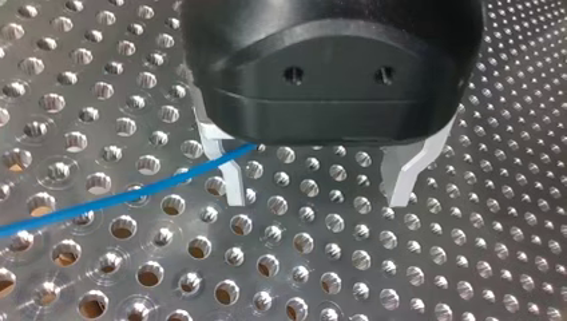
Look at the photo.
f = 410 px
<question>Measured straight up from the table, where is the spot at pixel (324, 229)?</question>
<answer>~0.000 m</answer>
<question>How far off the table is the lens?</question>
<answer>~0.150 m</answer>
